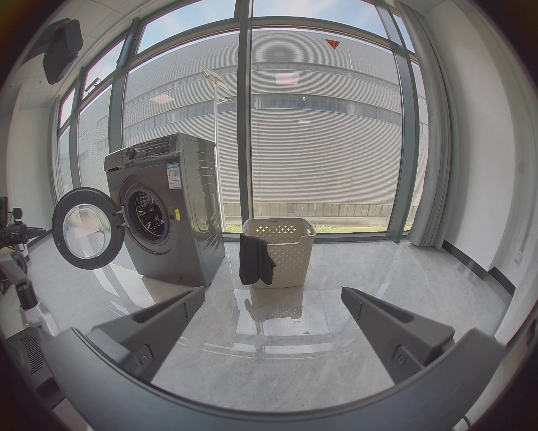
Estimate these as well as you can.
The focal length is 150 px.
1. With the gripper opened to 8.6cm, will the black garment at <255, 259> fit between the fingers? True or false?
False
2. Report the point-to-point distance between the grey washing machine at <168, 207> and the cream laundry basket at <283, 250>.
Approx. 59.2cm
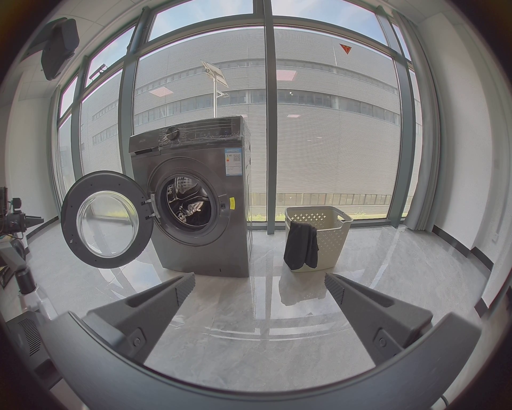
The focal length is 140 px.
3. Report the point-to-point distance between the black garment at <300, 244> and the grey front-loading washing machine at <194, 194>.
Approx. 60.1cm
